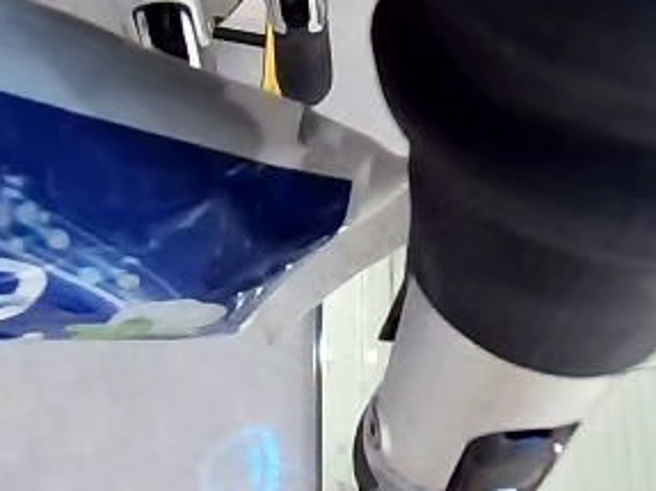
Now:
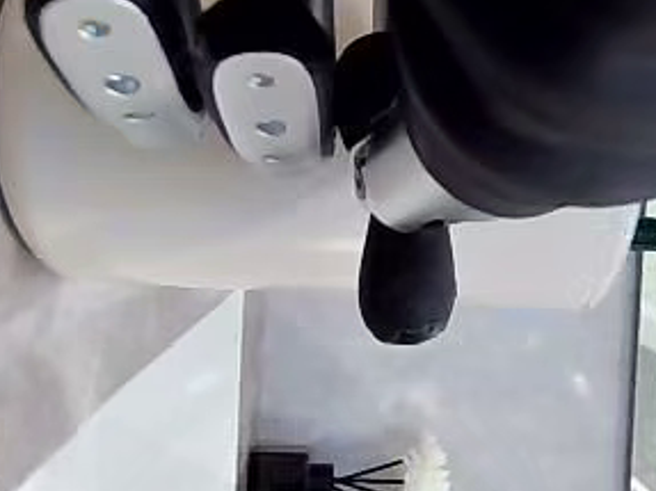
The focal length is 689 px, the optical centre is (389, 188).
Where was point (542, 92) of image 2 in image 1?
on the gripper
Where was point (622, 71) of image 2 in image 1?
on the gripper
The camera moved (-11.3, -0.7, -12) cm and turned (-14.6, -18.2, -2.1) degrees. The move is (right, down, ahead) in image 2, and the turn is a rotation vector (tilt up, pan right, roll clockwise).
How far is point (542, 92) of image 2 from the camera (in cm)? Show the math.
Same point in image 1: it moves with the camera, so can't triangulate
Depth by eye ≈ 6.2 cm
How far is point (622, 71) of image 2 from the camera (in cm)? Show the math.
Same point in image 1: it moves with the camera, so can't triangulate
Depth by eye ≈ 5.6 cm
